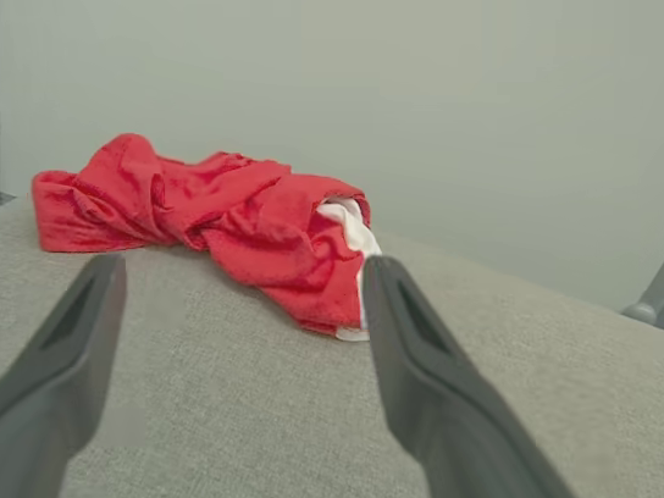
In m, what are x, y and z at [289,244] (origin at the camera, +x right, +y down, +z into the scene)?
(-0.024, -0.002, 0.347)

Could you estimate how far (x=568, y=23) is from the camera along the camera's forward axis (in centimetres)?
65.2

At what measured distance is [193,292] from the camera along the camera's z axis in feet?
1.110

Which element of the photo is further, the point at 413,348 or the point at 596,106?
the point at 596,106

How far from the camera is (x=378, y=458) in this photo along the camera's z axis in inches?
10.75

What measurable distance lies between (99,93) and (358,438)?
0.638 m

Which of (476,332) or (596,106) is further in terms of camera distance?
(596,106)

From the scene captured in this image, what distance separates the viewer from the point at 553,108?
0.693 metres

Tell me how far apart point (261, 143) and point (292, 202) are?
0.404 metres

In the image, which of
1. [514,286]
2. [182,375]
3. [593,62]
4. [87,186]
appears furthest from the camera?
[593,62]

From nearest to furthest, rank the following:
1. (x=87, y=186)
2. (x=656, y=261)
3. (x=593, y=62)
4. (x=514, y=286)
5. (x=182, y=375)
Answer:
(x=182, y=375)
(x=87, y=186)
(x=514, y=286)
(x=593, y=62)
(x=656, y=261)

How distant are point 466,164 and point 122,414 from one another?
0.569 m

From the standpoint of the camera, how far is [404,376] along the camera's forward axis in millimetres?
90

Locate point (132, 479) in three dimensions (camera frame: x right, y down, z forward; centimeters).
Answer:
(-7.9, 9.2, 22.7)

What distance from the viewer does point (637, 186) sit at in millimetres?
720

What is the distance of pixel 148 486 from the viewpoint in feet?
0.745

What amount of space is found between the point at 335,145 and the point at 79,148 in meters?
0.359

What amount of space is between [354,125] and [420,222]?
0.150 metres

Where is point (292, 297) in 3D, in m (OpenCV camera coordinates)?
(-0.022, 0.027, 0.334)

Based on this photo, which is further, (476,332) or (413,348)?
(476,332)

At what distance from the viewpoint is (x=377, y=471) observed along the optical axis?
0.267 metres

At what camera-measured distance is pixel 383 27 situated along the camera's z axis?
2.206 ft

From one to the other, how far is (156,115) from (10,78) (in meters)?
0.222
